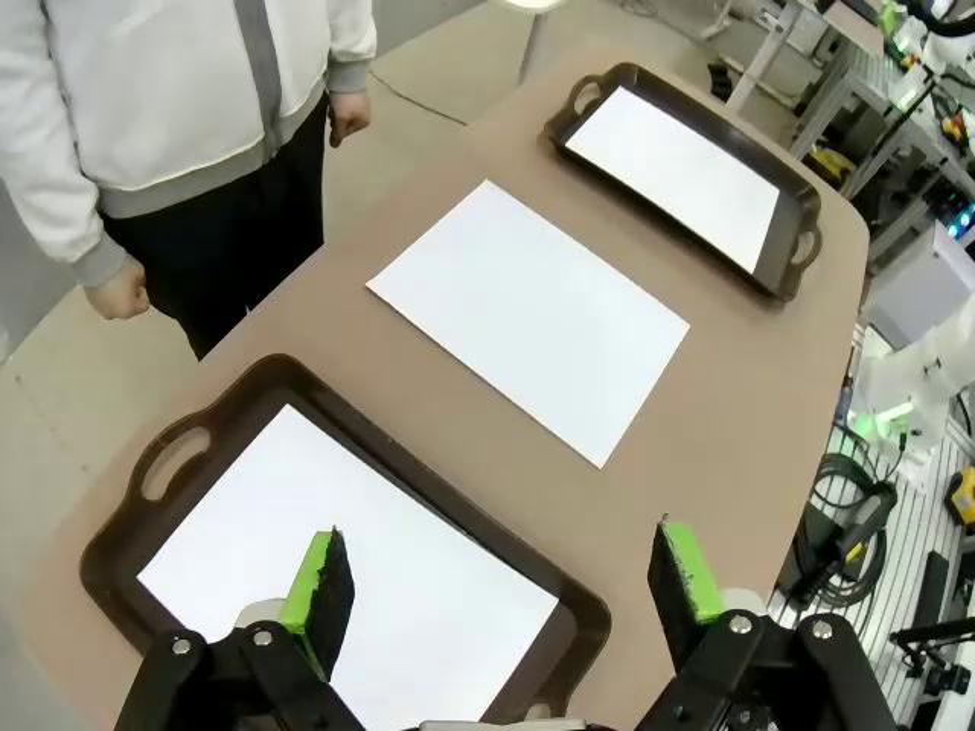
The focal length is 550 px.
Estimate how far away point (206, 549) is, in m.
0.41
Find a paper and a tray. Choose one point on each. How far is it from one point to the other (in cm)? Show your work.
Paper: pixel (512, 296), depth ≈ 57.2 cm
Tray: pixel (567, 646), depth ≈ 43.2 cm
Gap across the image ≈ 32.0 cm
Depth gap = 57.2 − 43.2 = 14.0 cm
Distance = √(gap across the image² + depth gap²) = √(32.0² + 14.0²) = 34.9 cm
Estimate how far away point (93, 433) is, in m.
1.24
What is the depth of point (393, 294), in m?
0.55
